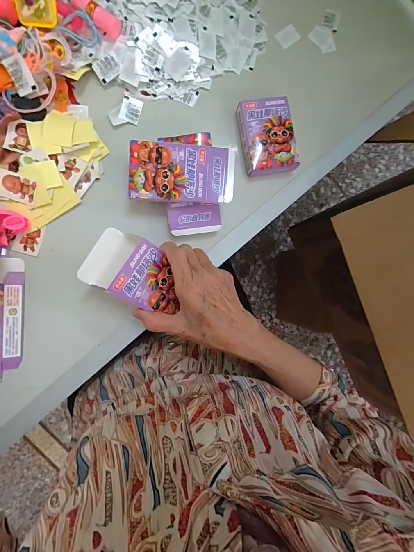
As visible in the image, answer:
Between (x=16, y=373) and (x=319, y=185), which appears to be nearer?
(x=16, y=373)

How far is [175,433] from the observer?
0.26 metres

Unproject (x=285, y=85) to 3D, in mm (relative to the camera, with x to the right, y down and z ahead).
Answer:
(112, -272, 393)

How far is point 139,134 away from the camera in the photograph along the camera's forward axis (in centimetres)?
35.5

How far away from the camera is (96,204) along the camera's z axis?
34.7 centimetres

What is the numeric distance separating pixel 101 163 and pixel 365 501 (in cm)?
42.4

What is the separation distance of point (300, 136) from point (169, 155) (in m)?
0.20

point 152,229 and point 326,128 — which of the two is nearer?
point 152,229

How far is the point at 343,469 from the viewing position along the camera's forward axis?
9.12 inches

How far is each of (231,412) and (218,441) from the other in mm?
32

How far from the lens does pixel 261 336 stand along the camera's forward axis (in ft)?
1.01

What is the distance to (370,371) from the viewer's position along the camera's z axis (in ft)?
2.23

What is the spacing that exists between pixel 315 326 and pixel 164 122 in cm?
73.2

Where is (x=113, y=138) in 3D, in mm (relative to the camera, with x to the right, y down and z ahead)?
(-119, -175, 350)

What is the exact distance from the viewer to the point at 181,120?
1.199 ft

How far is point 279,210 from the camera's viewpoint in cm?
38.2

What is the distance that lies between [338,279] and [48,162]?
586 mm

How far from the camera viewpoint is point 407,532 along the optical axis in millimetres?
187

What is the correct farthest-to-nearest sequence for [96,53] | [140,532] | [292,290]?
[292,290] → [96,53] → [140,532]

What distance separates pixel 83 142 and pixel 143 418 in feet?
1.04

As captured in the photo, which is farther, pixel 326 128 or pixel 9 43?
pixel 326 128

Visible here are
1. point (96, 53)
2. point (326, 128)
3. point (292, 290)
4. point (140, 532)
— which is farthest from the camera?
point (292, 290)

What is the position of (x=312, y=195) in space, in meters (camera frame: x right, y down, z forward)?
(0.408, -0.314, 1.067)
